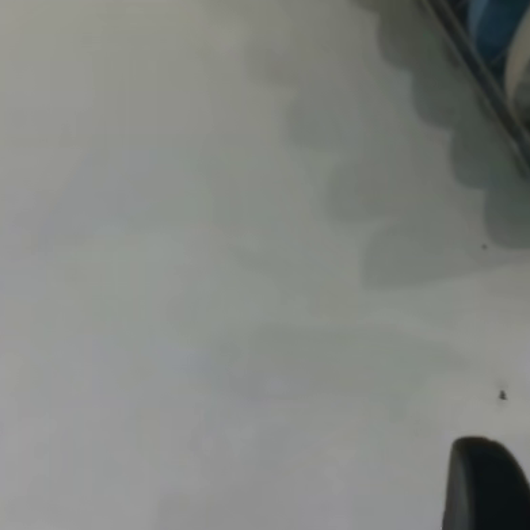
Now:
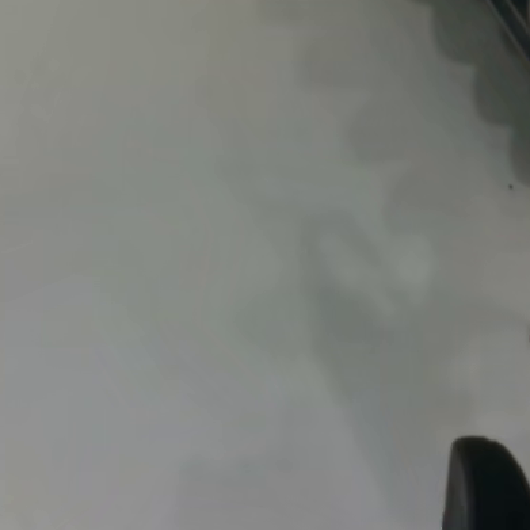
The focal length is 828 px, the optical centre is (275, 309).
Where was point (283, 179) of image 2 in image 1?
[264, 230]
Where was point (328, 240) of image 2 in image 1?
[306, 291]
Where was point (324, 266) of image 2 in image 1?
[301, 316]
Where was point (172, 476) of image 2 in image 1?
[142, 521]
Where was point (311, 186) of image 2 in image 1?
[290, 238]
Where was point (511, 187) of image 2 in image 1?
[484, 247]
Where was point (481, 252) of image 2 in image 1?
[454, 309]
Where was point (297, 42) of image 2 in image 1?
[282, 100]
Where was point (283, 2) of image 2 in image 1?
[270, 61]
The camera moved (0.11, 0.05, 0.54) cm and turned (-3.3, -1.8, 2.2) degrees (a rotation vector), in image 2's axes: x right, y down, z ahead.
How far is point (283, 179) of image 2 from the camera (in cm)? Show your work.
In image 1: (264, 230)
Lens distortion: small
Corrected for the turn = (264, 230) rotated by (3.3, 1.8, -2.2) degrees = (286, 182)
Parallax in x = 286 - 283 = 3 px, too small to triangulate
Depth ≈ 35.0 cm
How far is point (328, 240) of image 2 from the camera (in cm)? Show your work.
In image 1: (306, 291)
Lens distortion: small
Corrected for the turn = (306, 291) rotated by (3.3, 1.8, -2.2) degrees = (331, 241)
Parallax in x = 331 - 328 = 3 px, too small to triangulate
Depth ≈ 34.9 cm
